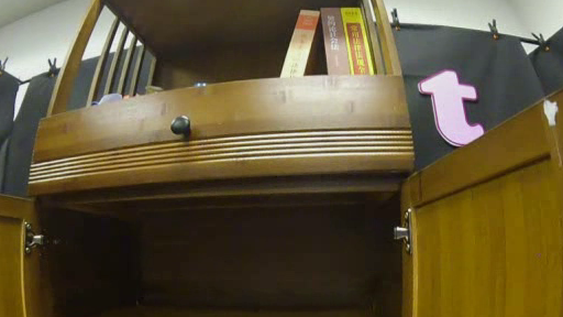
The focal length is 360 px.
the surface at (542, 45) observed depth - 107.0 cm.
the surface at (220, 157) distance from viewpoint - 44.0 cm.
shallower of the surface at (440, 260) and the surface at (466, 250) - The surface at (466, 250).
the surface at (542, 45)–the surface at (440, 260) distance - 135.3 cm.
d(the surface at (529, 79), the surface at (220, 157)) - 118.6 cm.
